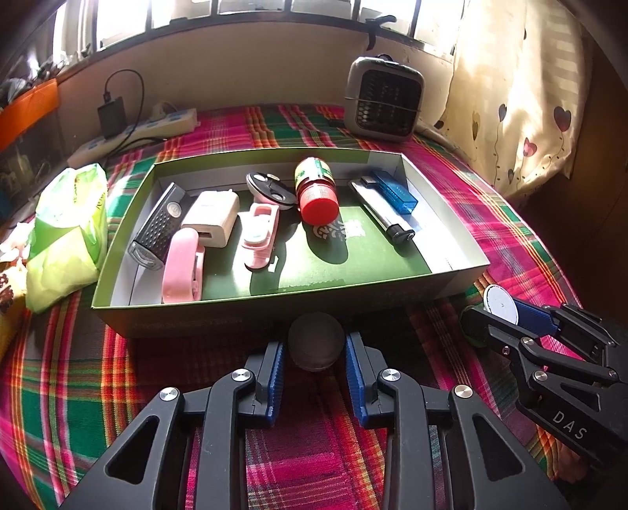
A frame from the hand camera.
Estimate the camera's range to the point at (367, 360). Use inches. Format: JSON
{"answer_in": 3.5}
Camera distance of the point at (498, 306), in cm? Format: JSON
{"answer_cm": 11.9}
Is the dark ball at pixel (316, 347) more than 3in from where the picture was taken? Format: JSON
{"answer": true}
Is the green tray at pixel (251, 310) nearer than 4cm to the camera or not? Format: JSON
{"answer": false}
